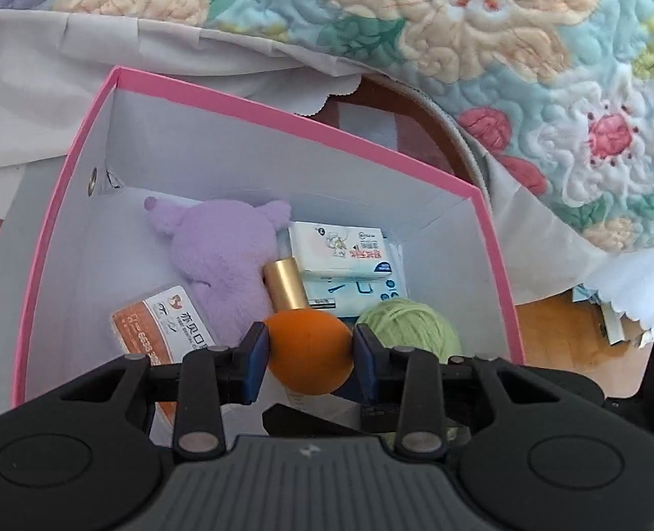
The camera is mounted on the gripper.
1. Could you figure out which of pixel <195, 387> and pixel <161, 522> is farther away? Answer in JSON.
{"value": "pixel <195, 387>"}
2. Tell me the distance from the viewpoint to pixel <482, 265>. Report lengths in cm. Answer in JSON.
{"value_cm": 27.8}
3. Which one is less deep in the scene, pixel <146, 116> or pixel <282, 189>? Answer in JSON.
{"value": "pixel <146, 116>"}
